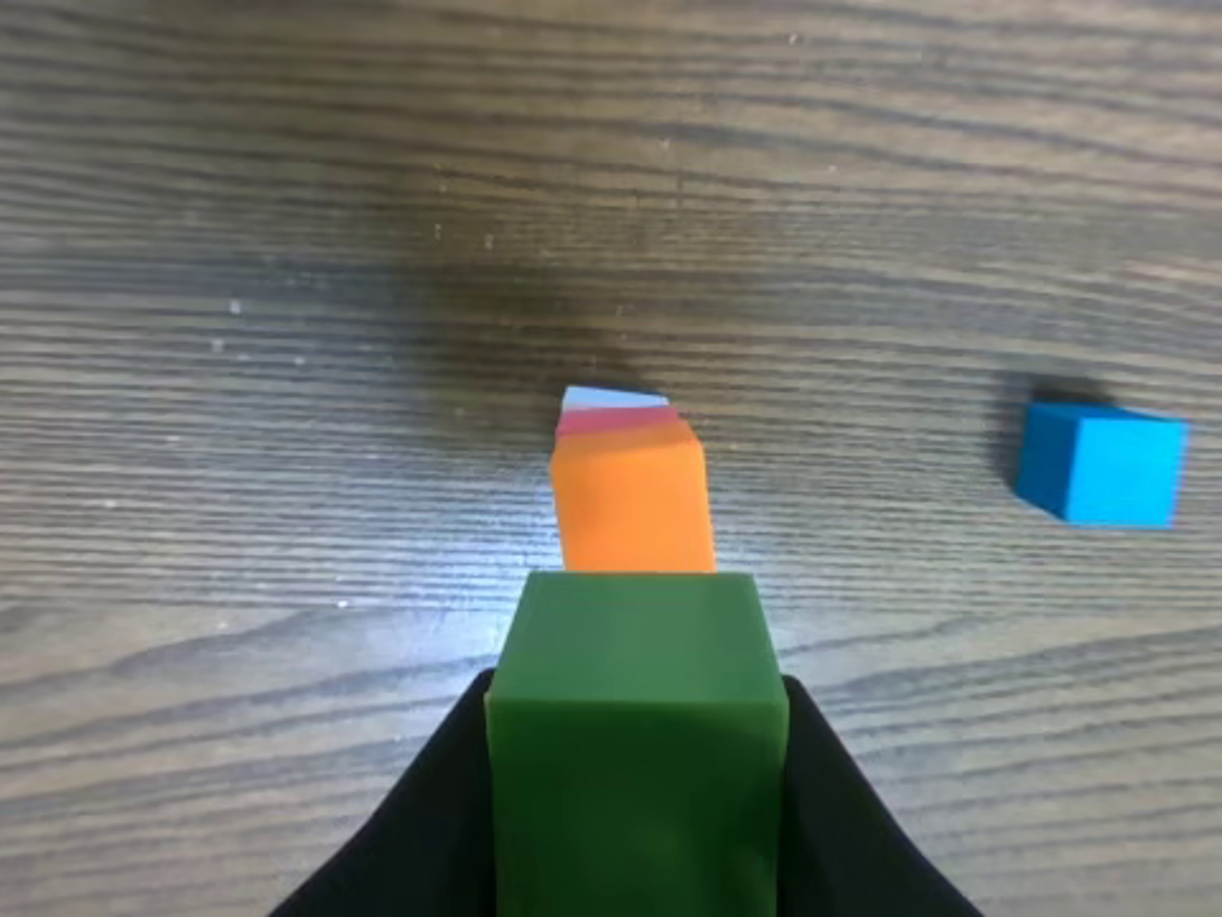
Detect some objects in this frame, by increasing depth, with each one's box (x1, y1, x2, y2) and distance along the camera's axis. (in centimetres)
orange block: [552, 420, 715, 573]; 15.5 cm
pink block: [555, 405, 680, 438]; 17.8 cm
blue cube: [1016, 402, 1189, 527]; 19.8 cm
light blue block: [563, 385, 670, 410]; 20.8 cm

